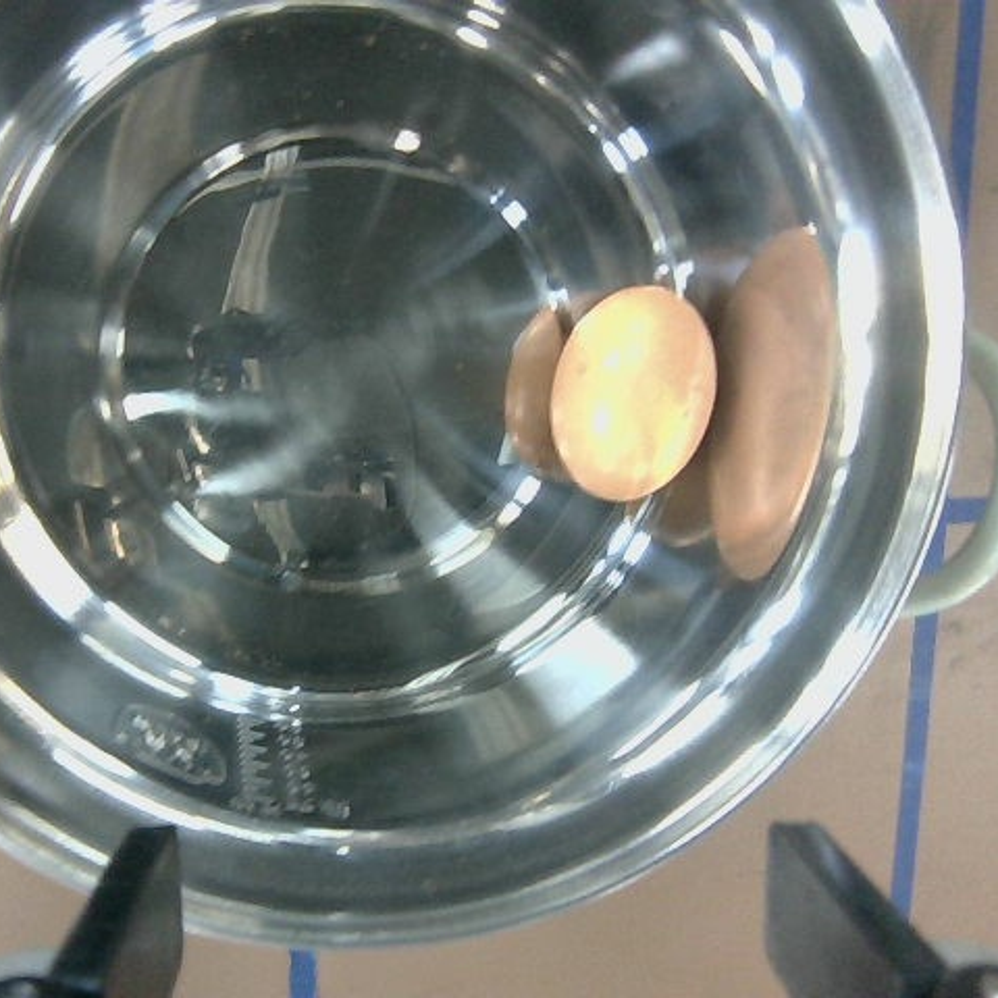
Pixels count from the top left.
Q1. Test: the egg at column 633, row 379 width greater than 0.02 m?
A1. yes

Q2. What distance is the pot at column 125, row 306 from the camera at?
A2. 26.8 cm, roughly.

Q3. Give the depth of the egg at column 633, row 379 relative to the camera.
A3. Its depth is about 24.0 cm.

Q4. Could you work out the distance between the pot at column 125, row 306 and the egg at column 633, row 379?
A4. I'd say 13.9 cm.

